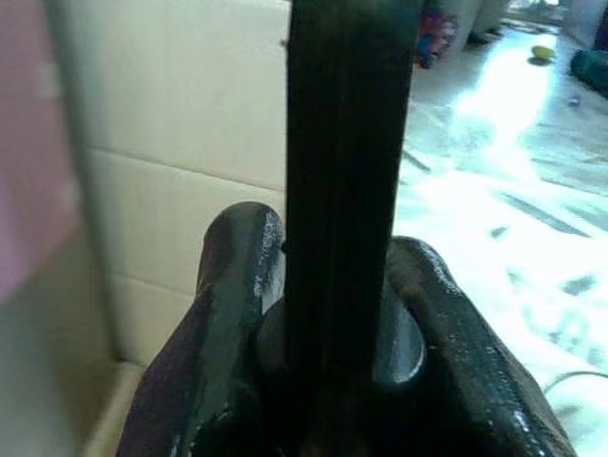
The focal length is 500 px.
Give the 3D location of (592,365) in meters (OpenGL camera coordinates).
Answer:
(0.631, -0.301, -1.104)

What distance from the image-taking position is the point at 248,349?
0.208 ft

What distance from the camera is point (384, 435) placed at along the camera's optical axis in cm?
6.4

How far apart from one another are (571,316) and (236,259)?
4.395ft

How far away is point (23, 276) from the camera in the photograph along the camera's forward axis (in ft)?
1.704

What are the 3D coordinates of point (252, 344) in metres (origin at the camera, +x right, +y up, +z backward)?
(-0.007, -0.015, -0.065)

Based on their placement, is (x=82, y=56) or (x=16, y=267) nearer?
(x=16, y=267)

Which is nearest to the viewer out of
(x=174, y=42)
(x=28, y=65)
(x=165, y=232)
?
(x=28, y=65)

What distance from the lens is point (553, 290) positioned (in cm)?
129.7

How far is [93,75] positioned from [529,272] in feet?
3.838

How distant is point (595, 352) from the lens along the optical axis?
114.0 cm

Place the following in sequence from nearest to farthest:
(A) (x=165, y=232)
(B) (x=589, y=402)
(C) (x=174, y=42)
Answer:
(C) (x=174, y=42) → (A) (x=165, y=232) → (B) (x=589, y=402)

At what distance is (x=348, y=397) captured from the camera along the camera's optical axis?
0.198 feet

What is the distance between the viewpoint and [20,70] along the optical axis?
1.502 feet

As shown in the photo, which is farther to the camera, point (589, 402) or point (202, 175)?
point (589, 402)

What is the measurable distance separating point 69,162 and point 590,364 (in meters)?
1.113

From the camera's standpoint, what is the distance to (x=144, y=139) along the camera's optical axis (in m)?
0.650

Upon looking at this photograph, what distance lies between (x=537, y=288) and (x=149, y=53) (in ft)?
3.663

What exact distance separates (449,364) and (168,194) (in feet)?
2.184

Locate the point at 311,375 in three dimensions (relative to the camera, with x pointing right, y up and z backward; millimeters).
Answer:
(1, -18, -60)

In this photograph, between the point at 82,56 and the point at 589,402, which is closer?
the point at 82,56

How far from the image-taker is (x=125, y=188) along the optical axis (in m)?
0.702

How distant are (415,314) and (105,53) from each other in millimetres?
624
